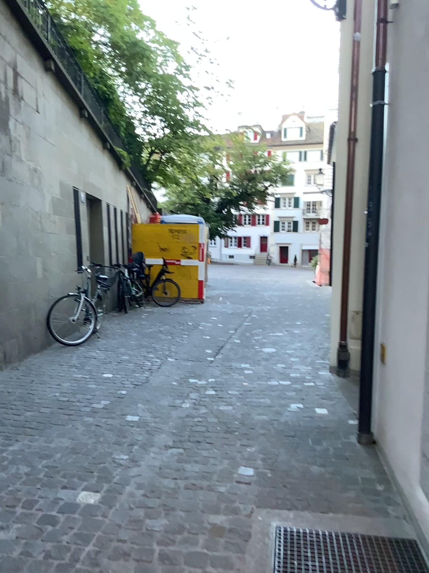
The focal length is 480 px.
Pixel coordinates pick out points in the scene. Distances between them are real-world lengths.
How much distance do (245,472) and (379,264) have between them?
5.12 feet

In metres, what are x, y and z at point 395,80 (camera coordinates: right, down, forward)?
(1.09, -1.20, 2.86)

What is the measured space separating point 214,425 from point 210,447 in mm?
430

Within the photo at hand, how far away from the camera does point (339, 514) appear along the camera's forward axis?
7.86 ft

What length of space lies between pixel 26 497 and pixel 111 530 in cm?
57

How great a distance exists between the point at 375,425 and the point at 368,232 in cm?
130

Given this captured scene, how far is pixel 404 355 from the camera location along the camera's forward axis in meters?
2.56

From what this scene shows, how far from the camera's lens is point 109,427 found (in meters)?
3.50

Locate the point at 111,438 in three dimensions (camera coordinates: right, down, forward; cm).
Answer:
(-71, 109, 330)

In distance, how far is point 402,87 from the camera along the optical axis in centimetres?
271

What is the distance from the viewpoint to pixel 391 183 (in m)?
2.98

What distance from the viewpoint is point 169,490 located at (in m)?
2.62

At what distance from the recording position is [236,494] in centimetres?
259

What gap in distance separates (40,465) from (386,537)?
76.9 inches

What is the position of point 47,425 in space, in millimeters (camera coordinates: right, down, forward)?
(-1222, 1061, 3490)

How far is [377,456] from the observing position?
3053mm

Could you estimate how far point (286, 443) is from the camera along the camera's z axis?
3289 mm
